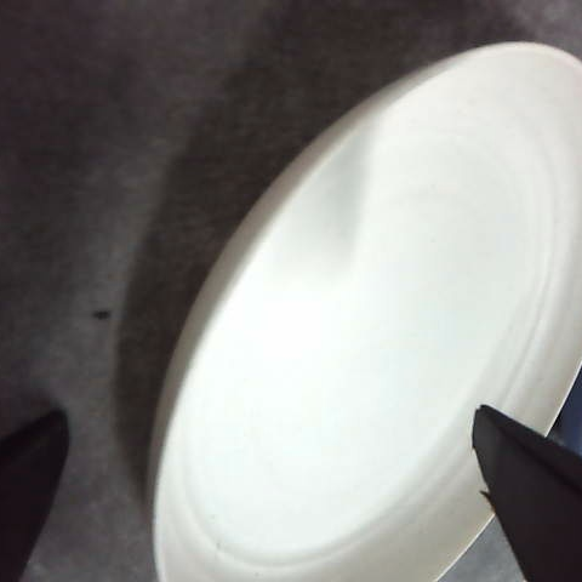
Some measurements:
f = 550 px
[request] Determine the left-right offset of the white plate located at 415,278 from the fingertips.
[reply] right 4.5 centimeters
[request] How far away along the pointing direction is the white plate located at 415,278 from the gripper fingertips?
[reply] 6.2 centimeters
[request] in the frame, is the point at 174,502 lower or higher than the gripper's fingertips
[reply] lower
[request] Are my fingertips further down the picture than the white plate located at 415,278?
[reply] yes
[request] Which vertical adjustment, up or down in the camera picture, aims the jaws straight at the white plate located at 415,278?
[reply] up
